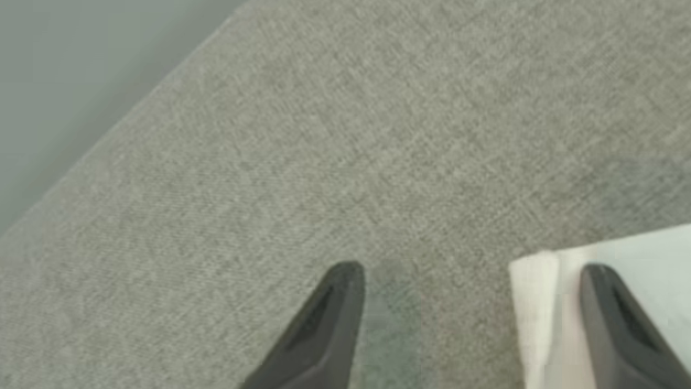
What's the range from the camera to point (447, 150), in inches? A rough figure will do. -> 5 in
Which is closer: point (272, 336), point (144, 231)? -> Point (272, 336)
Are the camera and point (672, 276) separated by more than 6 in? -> No
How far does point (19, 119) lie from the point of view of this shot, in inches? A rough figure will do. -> 19 in
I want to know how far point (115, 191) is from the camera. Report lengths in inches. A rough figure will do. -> 6 in
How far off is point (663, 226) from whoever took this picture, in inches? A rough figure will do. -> 4 in
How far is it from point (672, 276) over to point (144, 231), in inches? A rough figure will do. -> 5 in
